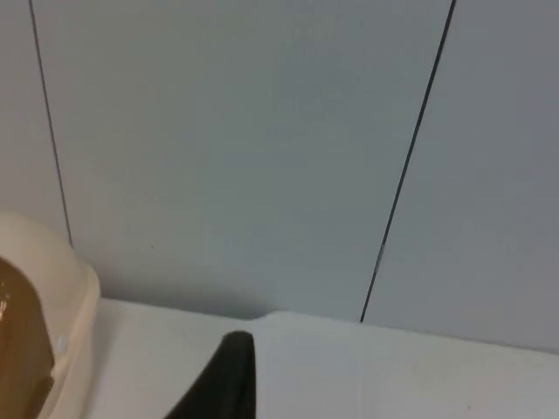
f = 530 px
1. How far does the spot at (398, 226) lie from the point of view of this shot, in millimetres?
Approximately 593 mm.
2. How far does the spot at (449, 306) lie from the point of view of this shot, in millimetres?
Approximately 665 mm.
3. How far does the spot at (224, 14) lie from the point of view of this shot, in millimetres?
Approximately 468 mm.
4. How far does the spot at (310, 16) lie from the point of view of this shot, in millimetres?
Approximately 459 mm.
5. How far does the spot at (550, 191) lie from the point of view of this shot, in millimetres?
Approximately 542 mm.
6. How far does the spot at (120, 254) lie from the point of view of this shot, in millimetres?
Approximately 676 mm.
